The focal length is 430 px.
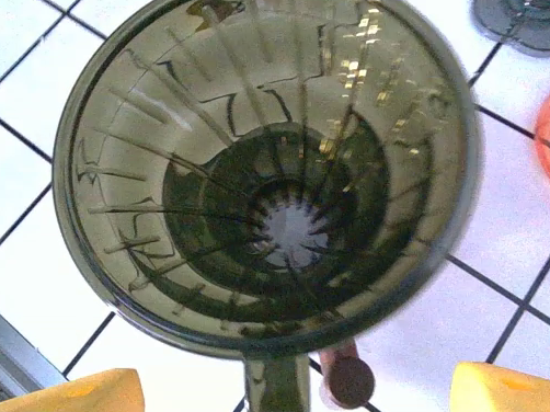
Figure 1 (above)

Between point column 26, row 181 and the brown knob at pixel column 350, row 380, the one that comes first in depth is the brown knob at pixel column 350, row 380.
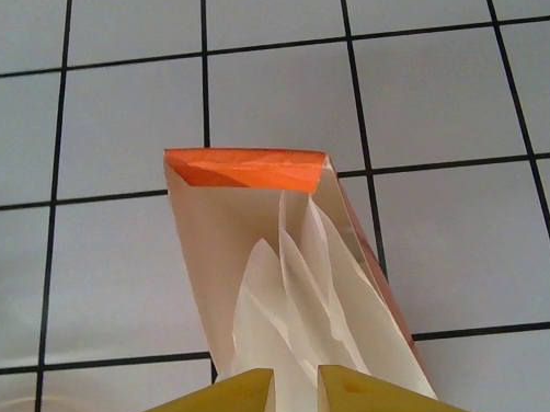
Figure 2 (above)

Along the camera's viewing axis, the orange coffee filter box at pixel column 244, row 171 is 13 cm out.
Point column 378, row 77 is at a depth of 29 cm.
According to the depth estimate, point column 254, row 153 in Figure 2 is 13 cm from the camera.
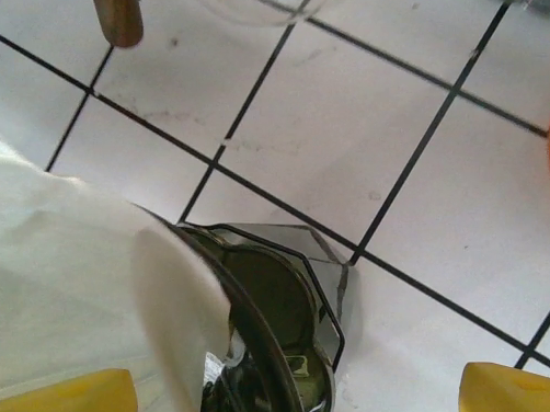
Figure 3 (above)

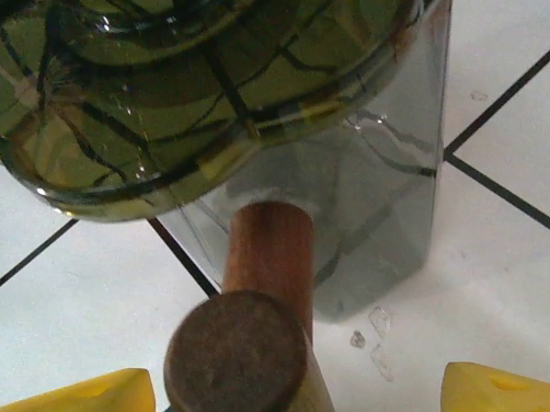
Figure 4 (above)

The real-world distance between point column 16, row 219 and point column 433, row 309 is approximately 19 cm.
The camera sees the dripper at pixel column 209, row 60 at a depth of 7 cm.
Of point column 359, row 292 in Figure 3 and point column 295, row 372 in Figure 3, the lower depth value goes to point column 295, row 372 in Figure 3.
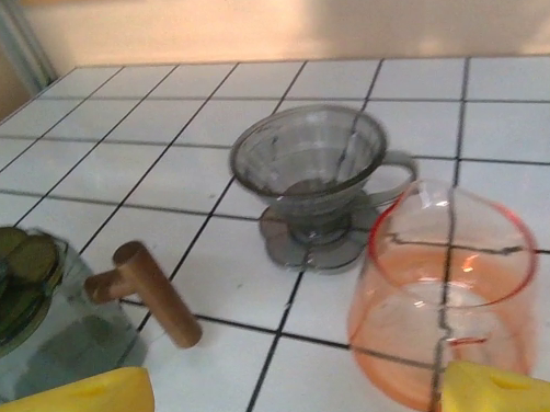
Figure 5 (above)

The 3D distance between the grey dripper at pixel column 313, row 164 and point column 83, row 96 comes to 44 cm.
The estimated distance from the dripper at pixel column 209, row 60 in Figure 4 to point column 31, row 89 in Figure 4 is 3 cm.
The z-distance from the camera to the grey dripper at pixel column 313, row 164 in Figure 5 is 33 cm.
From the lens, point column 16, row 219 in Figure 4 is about 21 cm away.
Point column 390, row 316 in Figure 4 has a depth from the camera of 14 cm.
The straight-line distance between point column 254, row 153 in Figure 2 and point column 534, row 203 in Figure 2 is 20 cm.
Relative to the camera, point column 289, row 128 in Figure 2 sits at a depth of 28 cm.
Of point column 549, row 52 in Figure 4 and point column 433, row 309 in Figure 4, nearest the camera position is point column 433, row 309 in Figure 4.
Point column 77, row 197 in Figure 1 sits 11 cm from the camera.
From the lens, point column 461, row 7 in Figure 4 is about 20 cm away.
